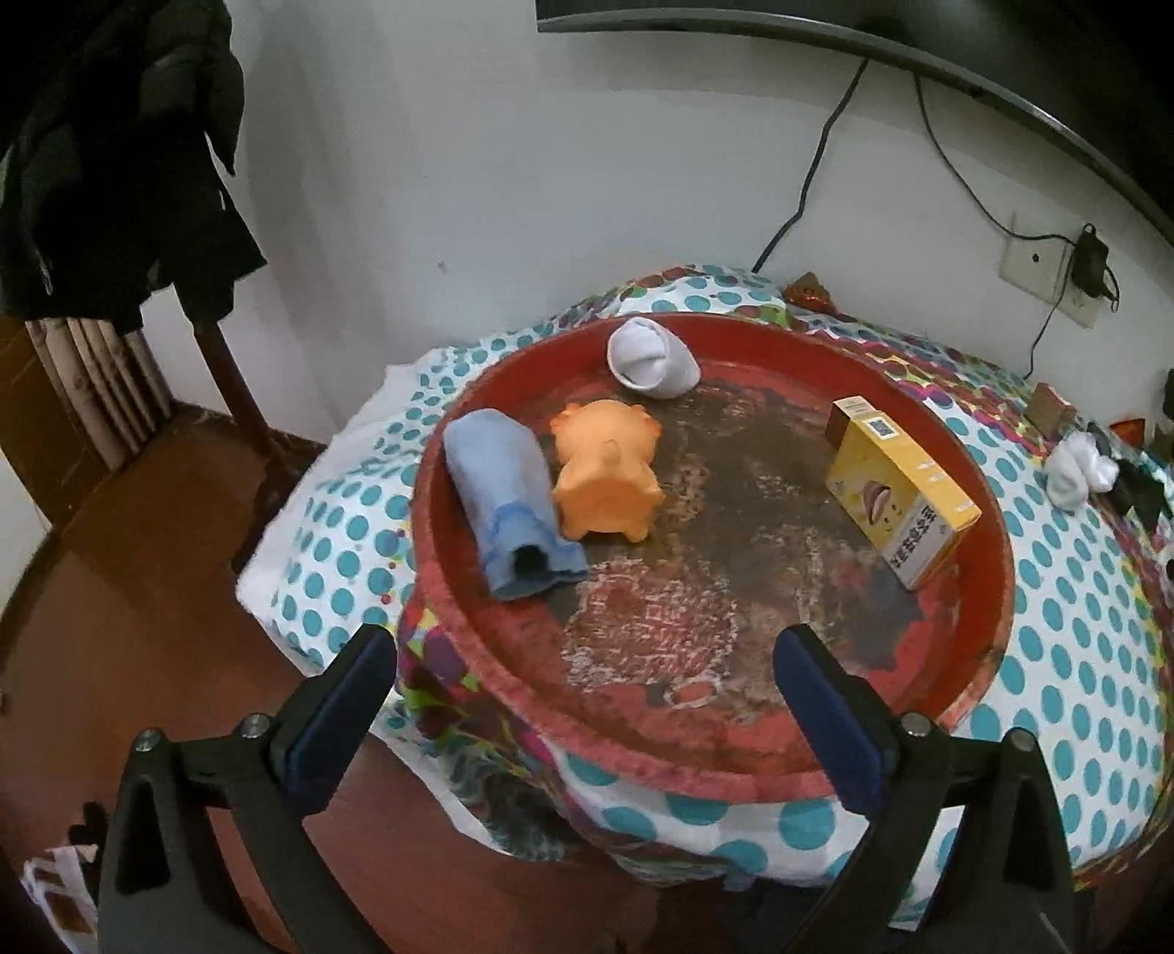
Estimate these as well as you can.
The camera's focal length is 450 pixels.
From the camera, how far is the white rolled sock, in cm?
28.5 cm
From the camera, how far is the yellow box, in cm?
18.8 cm
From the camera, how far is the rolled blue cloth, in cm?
18.2 cm
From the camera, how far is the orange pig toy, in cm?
19.5 cm
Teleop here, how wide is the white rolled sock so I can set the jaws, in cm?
6.4 cm
